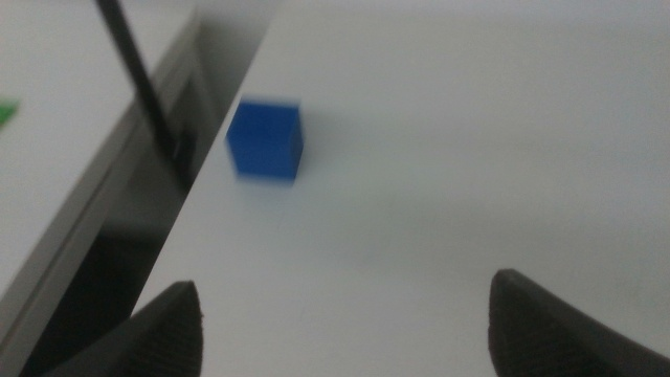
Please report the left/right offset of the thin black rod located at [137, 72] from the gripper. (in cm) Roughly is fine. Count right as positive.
-19
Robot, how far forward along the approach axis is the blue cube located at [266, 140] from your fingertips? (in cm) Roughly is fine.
26
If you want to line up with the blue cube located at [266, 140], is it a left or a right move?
left
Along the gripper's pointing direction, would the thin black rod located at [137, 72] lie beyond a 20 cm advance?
yes
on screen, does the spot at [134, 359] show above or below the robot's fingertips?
below
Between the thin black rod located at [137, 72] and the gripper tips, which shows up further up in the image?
the thin black rod located at [137, 72]
